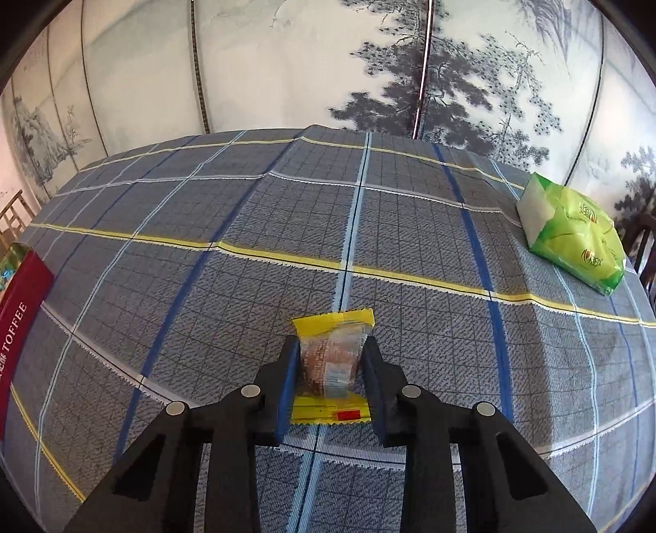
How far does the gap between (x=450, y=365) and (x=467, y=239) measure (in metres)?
0.12

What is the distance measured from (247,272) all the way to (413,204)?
6.19 inches

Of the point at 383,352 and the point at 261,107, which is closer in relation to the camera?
the point at 383,352

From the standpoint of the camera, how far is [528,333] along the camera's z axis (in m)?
0.13

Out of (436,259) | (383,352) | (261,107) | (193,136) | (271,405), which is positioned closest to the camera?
(271,405)

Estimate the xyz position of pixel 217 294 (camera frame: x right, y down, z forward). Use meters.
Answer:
(-0.071, 0.011, 0.151)

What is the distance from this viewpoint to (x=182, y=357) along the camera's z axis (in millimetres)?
123

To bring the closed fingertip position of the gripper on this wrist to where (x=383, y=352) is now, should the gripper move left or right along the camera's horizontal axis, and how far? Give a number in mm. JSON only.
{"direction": "right", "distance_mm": 28}

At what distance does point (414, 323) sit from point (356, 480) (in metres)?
0.09

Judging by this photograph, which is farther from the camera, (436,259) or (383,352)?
(436,259)

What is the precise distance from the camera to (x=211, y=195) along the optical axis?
0.745ft

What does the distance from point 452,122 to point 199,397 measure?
588 millimetres

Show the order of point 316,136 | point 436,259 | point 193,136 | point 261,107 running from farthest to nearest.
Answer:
1. point 261,107
2. point 193,136
3. point 316,136
4. point 436,259

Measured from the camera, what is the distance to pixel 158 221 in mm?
204

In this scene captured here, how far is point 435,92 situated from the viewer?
1.199 feet

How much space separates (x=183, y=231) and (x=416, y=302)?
195mm

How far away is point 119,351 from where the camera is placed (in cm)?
11.9

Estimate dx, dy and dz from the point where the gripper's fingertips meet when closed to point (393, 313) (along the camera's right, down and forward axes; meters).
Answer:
(0.037, -0.016, 0.016)

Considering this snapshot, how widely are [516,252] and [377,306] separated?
5.52 inches

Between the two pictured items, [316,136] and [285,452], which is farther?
[316,136]

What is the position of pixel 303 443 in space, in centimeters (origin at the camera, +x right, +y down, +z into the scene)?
(-1.2, 7.7, 9.9)

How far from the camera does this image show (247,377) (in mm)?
118

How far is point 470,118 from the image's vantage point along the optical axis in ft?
1.28

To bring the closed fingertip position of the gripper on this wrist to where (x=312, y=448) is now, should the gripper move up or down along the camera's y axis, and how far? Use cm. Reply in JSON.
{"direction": "down", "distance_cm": 4.2}

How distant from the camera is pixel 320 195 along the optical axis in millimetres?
222

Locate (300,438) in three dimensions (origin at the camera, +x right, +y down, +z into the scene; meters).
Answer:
(-0.013, 0.075, 0.100)

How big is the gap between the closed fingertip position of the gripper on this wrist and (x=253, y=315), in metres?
0.05
